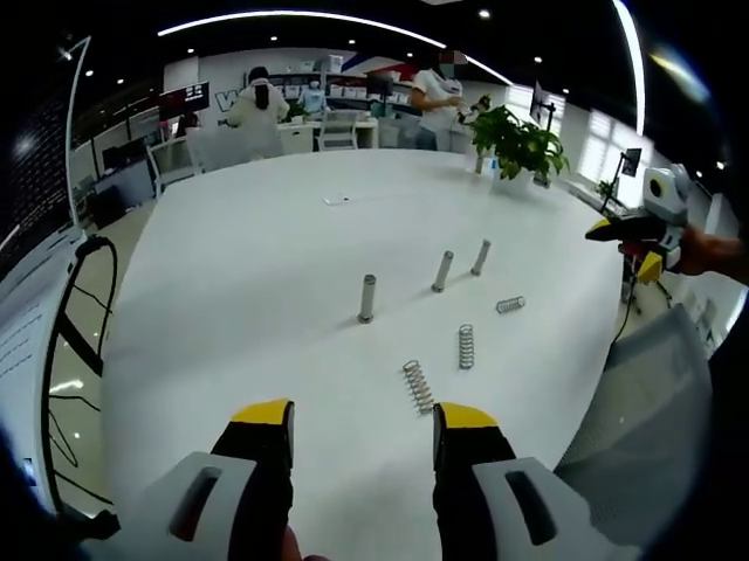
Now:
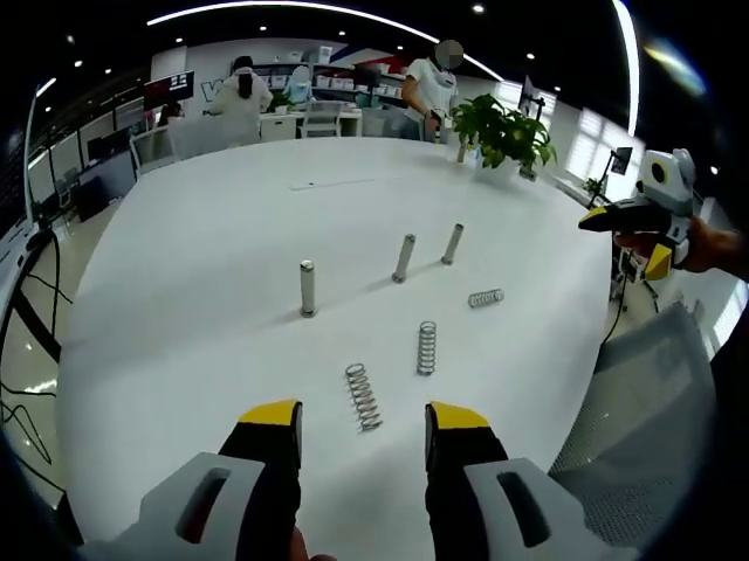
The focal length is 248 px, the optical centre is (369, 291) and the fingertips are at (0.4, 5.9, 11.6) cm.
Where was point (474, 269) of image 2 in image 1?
[499, 279]
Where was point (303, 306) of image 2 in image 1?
[361, 314]
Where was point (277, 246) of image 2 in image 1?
[322, 259]
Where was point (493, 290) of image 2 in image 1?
[516, 297]
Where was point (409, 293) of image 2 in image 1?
[447, 301]
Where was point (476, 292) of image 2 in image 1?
[503, 300]
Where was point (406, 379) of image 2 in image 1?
[450, 372]
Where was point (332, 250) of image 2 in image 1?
[377, 264]
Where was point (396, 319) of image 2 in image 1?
[437, 324]
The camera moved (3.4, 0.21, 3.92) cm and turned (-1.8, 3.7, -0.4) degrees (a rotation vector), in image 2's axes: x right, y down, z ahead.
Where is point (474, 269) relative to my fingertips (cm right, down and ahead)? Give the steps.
In image 1: (499, 279)
Lens distortion: small
Without the rotation = (499, 279) rotated by (1.8, -3.7, 0.4) degrees = (480, 272)
Disparity in x = 480 - 474 = 6 px, too small to triangulate
Estimated depth ~ 32.3 cm
Right of the camera ~ 14.7 cm
Down from the camera ~ -3.1 cm
From the fingertips = (right, down, depth) - fingertips = (14.7, -3.1, 32.3) - (0.4, 5.9, 11.6) = (14.3, -9.0, 20.7) cm
Between the fingers? no
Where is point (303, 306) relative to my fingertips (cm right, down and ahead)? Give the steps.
In image 1: (361, 314)
Lens distortion: small
Without the rotation = (361, 314) rotated by (1.8, -3.7, 0.4) degrees = (345, 306)
Disparity in x = 345 - 303 = 42 px
Pixels from centre = 345 - 369 = -24 px
Depth = (focal length * move right - pixels from centre * move ahead) / disparity = (248 * 3.4 - (-24) * 3.92) / 42 = (843.2 - (-94.08)) / 42 = 937.28 / 42 = 22.3 cm
Right of the camera ~ -6.1 cm
Down from the camera ~ 1.4 cm
From the fingertips = (right, down, depth) - fingertips = (-6.1, 1.4, 22.3) - (0.4, 5.9, 11.6) = (-6.5, -4.5, 10.7) cm
Between the fingers? no
